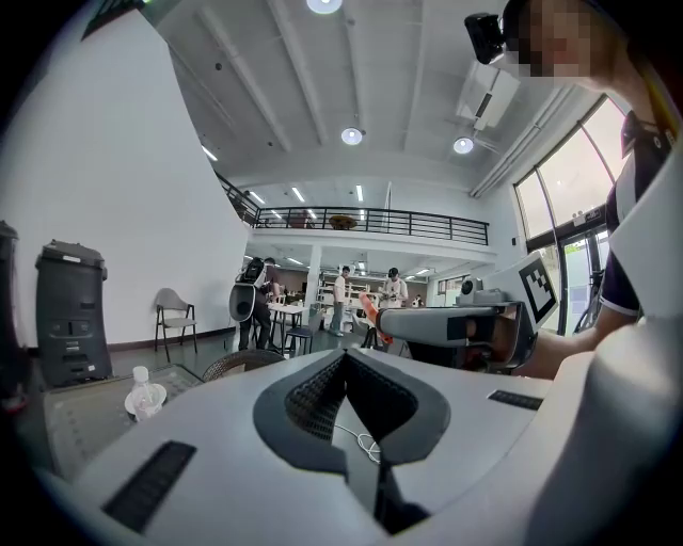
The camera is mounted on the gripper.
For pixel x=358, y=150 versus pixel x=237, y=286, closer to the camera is pixel x=237, y=286.
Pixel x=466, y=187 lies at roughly 4.17 m from the camera.
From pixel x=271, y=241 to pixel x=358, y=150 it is 4.31 m.
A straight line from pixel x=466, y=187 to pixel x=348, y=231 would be 4.29 m long.
